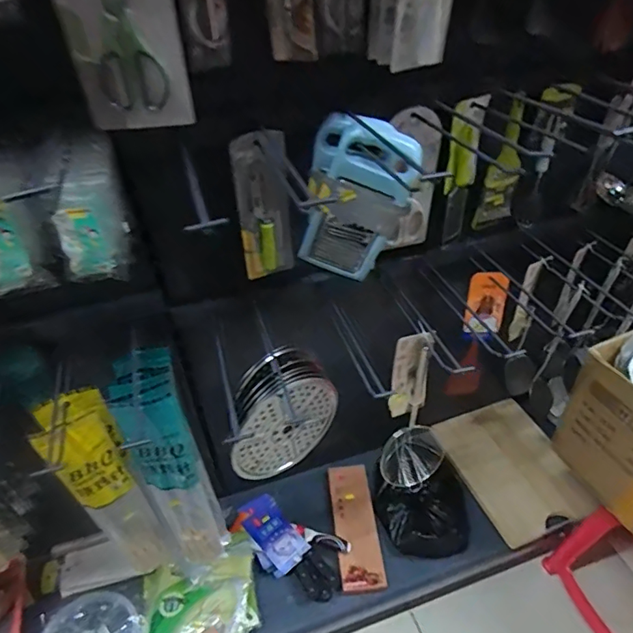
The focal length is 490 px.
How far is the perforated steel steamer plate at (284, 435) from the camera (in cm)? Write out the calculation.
Endpoints: (230, 460), (338, 399)
Real size ≈ 21.4 cm
Apparent size = √((338 - 230)² + (460 - 399)²) = 124 px
Depth = focal length × real size / apparent size = 490 × 21.4 / 124 = 84.6 cm
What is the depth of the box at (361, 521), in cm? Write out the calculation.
Endpoints: (348, 466), (365, 592)
Real size ≈ 33.9 cm
Apparent size = √((365 - 348)² + (592 - 466)²) = 127 px
Depth = focal length × real size / apparent size = 490 × 33.9 / 127 = 130.8 cm
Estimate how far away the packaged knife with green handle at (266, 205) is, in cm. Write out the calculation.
Endpoints: (254, 131), (270, 274)
Real size ≈ 24.7 cm
Apparent size = √((270 - 254)² + (274 - 131)²) = 144 px
Depth = focal length × real size / apparent size = 490 × 24.7 / 144 = 84.0 cm
